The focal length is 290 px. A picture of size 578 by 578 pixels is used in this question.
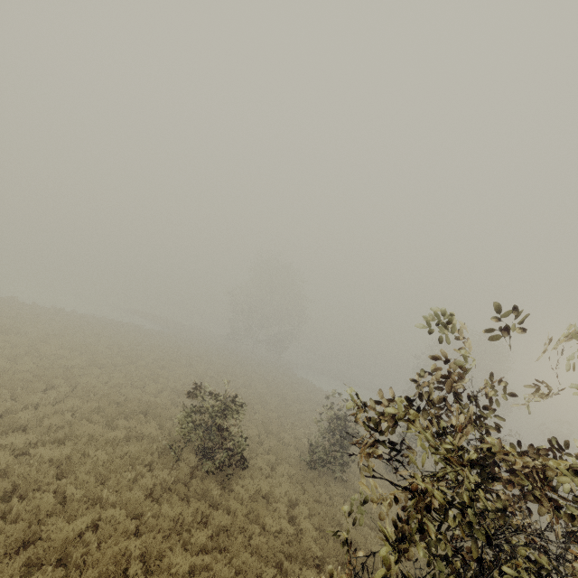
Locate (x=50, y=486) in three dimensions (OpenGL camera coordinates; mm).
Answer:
(-6109, -5046, -7391)

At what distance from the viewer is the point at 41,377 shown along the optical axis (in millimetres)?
12906

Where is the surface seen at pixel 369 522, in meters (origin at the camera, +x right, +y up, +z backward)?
(3.08, -8.89, -11.01)

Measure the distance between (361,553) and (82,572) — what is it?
19.0 feet

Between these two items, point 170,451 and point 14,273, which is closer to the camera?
point 170,451

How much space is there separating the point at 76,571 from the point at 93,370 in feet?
40.6

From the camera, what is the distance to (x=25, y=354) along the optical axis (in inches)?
612

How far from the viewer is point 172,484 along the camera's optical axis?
955cm

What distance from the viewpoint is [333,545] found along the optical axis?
9.13 meters

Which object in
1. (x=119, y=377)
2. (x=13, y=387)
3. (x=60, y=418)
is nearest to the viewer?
(x=60, y=418)

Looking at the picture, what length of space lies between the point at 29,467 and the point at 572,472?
1163 cm

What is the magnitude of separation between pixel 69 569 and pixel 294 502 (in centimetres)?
751

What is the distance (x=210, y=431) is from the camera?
34.6ft

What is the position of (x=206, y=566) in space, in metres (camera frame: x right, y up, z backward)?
(-1.97, -6.63, -6.90)

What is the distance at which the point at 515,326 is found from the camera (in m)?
2.68

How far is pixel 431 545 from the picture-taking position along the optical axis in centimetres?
306

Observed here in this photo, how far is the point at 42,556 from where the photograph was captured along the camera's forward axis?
5598 mm

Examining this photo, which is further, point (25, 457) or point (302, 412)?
point (302, 412)

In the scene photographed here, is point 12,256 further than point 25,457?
Yes

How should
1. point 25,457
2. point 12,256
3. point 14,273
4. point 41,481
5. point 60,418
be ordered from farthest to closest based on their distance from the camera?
point 12,256 → point 14,273 → point 60,418 → point 25,457 → point 41,481
